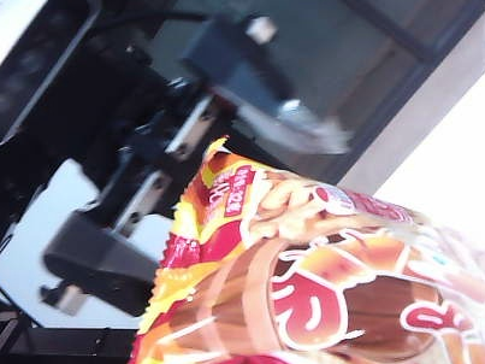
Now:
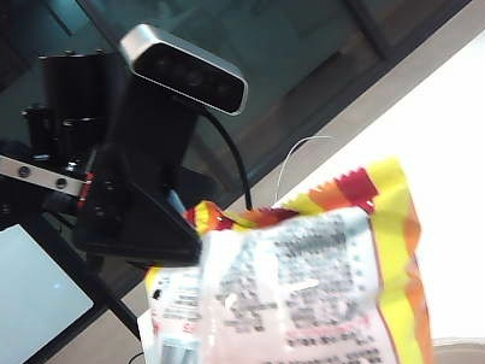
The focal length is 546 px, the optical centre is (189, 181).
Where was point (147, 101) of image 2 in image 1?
moved
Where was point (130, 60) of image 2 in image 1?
moved
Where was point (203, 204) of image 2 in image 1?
moved
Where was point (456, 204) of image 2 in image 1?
out of view
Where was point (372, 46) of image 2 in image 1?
out of view
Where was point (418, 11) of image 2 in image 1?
out of view
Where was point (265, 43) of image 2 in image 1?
out of view
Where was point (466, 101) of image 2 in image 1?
out of view
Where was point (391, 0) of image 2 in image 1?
out of view
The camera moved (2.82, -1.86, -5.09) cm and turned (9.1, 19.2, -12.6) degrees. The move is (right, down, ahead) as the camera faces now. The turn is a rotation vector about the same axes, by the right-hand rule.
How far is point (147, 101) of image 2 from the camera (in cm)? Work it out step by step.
In image 1: it moved, so can't triangulate
Estimated depth ≈ 31.5 cm
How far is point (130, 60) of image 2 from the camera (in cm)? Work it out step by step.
In image 1: it moved, so can't triangulate
Estimated depth ≈ 29.5 cm
